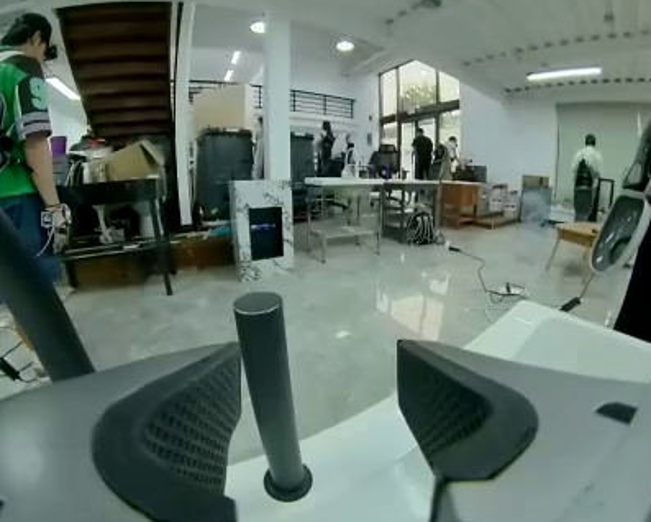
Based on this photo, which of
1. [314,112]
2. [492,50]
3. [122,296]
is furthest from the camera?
[314,112]

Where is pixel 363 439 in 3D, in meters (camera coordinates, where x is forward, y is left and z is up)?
(0.242, -0.040, -0.193)

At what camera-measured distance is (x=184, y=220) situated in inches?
86.47

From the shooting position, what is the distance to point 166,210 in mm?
2205

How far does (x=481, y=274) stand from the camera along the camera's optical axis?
204.0 centimetres

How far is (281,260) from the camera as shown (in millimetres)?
2075

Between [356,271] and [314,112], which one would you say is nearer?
[356,271]

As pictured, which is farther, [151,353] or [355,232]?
[355,232]

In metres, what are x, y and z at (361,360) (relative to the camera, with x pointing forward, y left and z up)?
(1.168, -0.173, -0.482)

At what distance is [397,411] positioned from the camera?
27.4cm

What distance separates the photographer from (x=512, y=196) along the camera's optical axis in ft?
14.150

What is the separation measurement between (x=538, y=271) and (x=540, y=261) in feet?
1.173

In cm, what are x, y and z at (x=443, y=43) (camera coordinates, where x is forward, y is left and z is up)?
(258.0, -175.9, 310.4)

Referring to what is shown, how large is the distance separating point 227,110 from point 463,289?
3663 mm

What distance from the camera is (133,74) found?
202.7 centimetres

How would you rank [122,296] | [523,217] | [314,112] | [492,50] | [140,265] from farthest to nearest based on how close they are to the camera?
[314,112] → [523,217] → [492,50] → [140,265] → [122,296]

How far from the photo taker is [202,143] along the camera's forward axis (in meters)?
2.079

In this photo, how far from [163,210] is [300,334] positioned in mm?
1669

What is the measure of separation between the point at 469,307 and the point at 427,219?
1.563 meters

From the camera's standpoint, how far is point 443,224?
3.998 meters

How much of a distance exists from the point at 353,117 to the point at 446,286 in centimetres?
549.2

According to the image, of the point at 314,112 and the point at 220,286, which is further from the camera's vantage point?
the point at 314,112

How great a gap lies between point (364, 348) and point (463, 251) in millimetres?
2073
